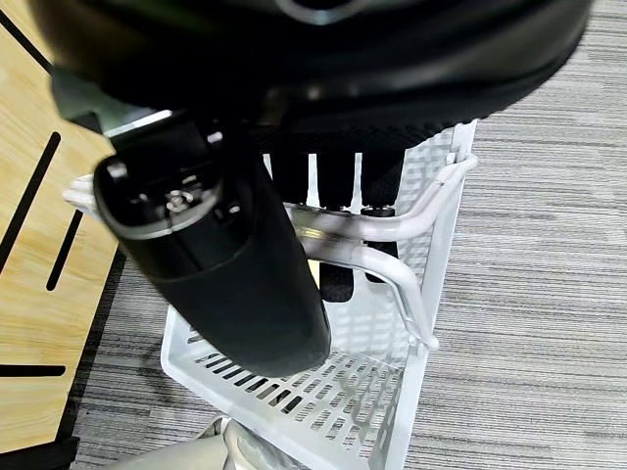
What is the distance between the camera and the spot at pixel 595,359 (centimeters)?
52cm
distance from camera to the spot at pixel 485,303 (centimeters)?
57cm
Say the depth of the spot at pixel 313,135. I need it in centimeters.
6cm
